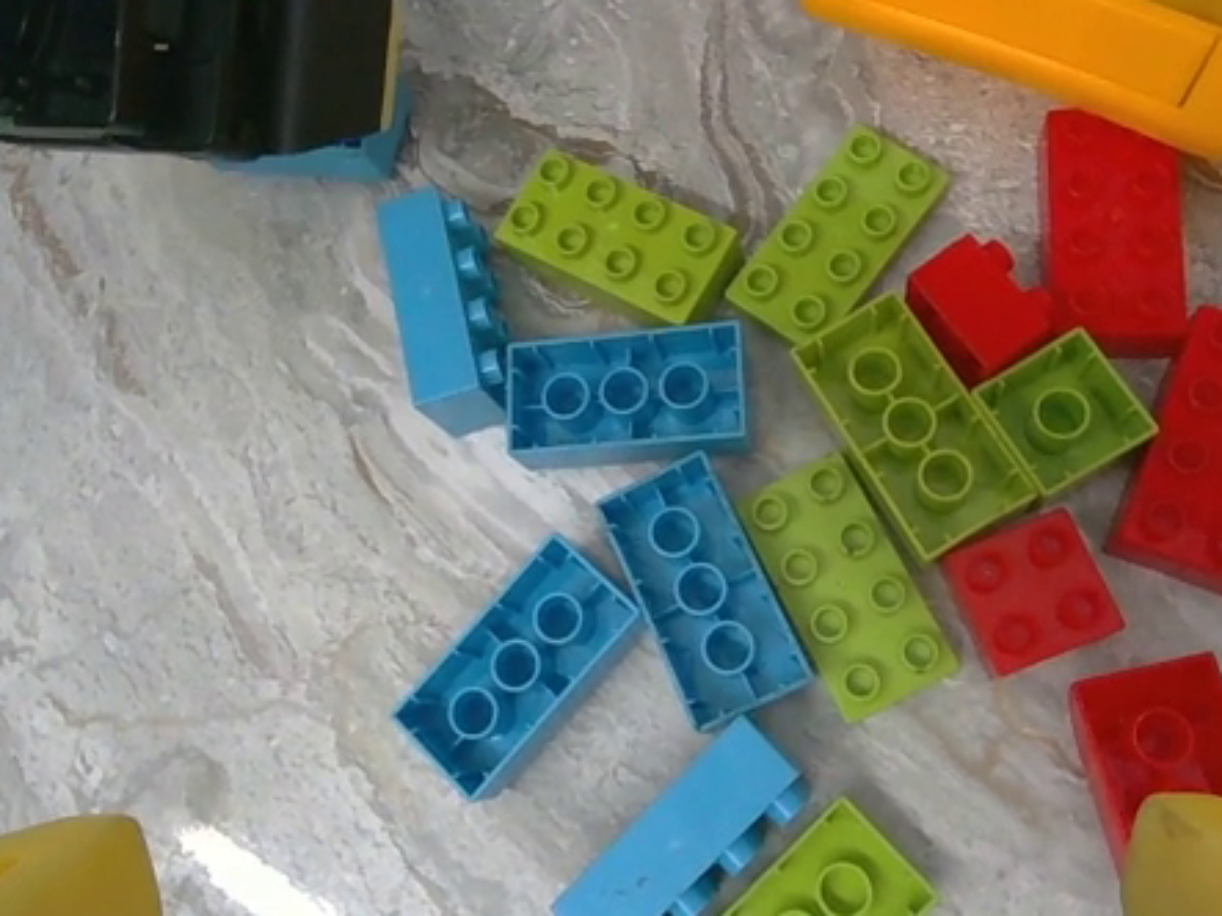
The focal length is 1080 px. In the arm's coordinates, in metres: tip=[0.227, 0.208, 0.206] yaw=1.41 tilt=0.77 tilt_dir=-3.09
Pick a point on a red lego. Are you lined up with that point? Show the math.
Red lego: pixel (1204, 509)
Where the gripper would land if lowered vertically: (786, 814)
Error right in the image ≈ 0.102 m
Error up in the image ≈ 0.066 m
Image right, in the arm's axes = (cos(yaw), sin(yaw)) = (cos(1.41), sin(1.41)) = (0.160, 0.987)
Image up, in the arm's axes = (-sin(yaw), cos(yaw)) = (-0.987, 0.160)
Move = error right × image right + error up × image up = 0.102 × (0.160, 0.987) + 0.066 × (-0.987, 0.160) = (-0.049, 0.111) m
New position = tip + move = (0.227, 0.208) + (-0.049, 0.111) = (0.178, 0.319) m
Length of the move = √((-0.049)² + 0.111²) = 0.121 m
Lined up (within 0.02 m)? 0.121 ≥ 0.02, so no
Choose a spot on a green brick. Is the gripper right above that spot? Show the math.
Green brick: pixel (839, 895)
Where the gripper would land if lowered vertically: (786, 814)
Error right in the image ≈ 0.010 m
Error up in the image ≈ -0.019 m
Image right, in the arm's axes = (cos(yaw), sin(yaw)) = (cos(1.41), sin(1.41)) = (0.160, 0.987)
Image up, in the arm's axes = (-sin(yaw), cos(yaw)) = (-0.987, 0.160)
Move = error right × image right + error up × image up = 0.010 × (0.160, 0.987) + (-0.019) × (-0.987, 0.160) = (0.020, 0.007) m
New position = tip + move = (0.227, 0.208) + (0.020, 0.007) = (0.247, 0.215) m
Length of the move = √(0.020² + 0.007²) = 0.021 m
Lined up (within 0.02 m)? 0.021 ≥ 0.02, so no
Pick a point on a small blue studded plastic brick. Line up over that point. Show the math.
Small blue studded plastic brick: pixel (528, 660)
Where the gripper would land if lowered vertically: (786, 814)
Error right in the image ≈ -0.065 m
Error up in the image ≈ 0.039 m
Image right, in the arm's axes = (cos(yaw), sin(yaw)) = (cos(1.41), sin(1.41)) = (0.160, 0.987)
Image up, in the arm's axes = (-sin(yaw), cos(yaw)) = (-0.987, 0.160)
Move = error right × image right + error up × image up = -0.065 × (0.160, 0.987) + 0.039 × (-0.987, 0.160) = (-0.049, -0.058) m
New position = tip + move = (0.227, 0.208) + (-0.049, -0.058) = (0.178, 0.150) m
Length of the move = √((-0.049)² + (-0.058)²) = 0.076 m
Already lined up (within 0.02 m)? 0.076 ≥ 0.02, so no
